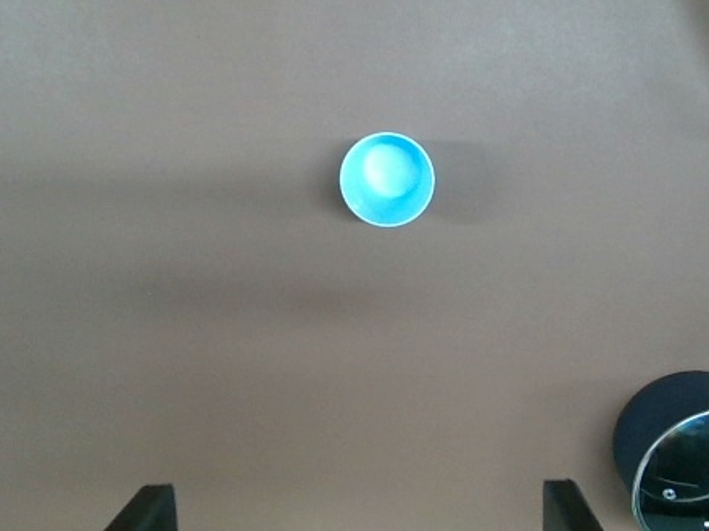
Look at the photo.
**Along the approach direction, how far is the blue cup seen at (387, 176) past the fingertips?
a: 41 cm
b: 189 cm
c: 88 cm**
a: 41 cm

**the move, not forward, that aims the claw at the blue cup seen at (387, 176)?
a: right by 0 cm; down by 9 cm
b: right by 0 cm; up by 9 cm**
b: right by 0 cm; up by 9 cm

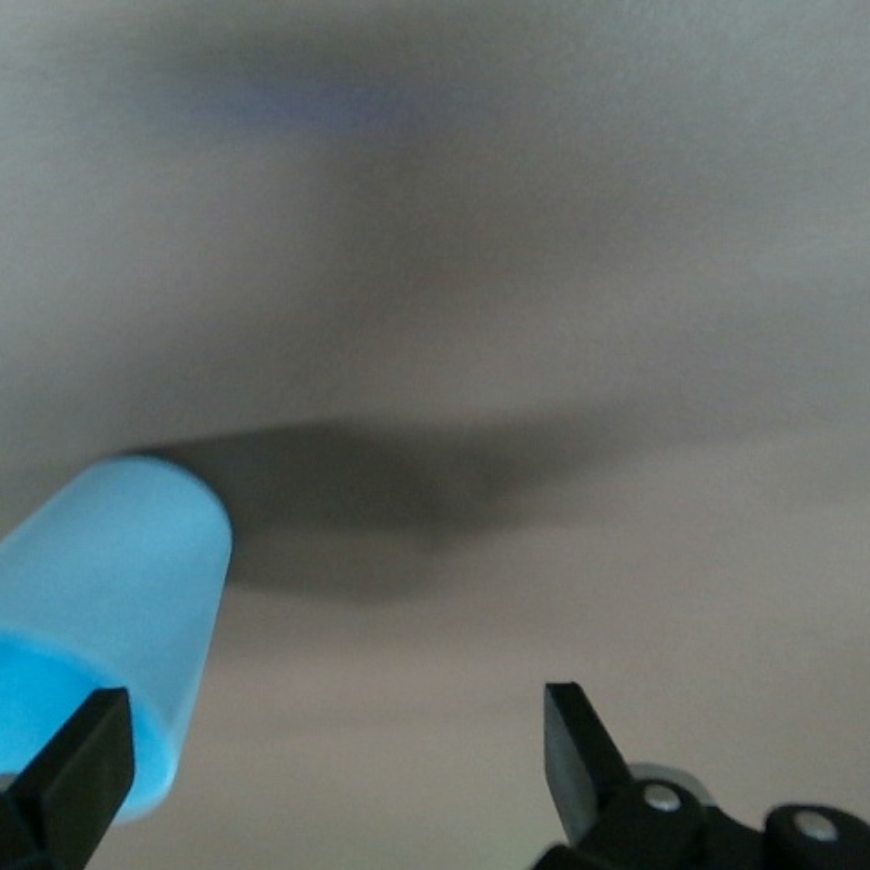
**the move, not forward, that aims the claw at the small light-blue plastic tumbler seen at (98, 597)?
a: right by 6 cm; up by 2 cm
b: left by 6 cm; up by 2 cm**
b: left by 6 cm; up by 2 cm

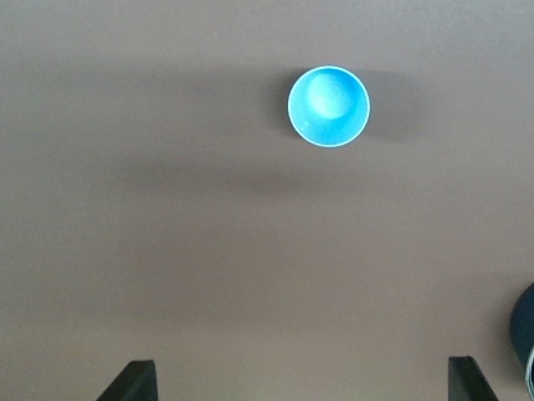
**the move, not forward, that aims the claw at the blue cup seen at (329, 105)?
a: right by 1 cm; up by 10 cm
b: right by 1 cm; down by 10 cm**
a: right by 1 cm; up by 10 cm

